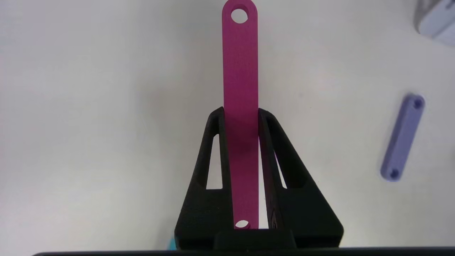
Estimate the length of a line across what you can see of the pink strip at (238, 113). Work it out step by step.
Real size ≈ 1.8 cm
Opposite edges: (224, 114), (257, 113)
Size in pixels = √((257 − 224)² + (114 − 113)²) = 33 px
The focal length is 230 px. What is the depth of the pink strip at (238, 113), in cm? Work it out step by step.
Depth = focal length × real size / size in pixels = 230 × 1.8 / 33 = 12.5 cm
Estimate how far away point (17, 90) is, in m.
0.185
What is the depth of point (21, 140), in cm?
18.7
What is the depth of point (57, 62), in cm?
18.8
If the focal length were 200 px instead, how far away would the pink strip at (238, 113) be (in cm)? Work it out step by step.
Depth = focal length × real size / size in pixels = 200 × 1.8 / 33 = 10.9 cm
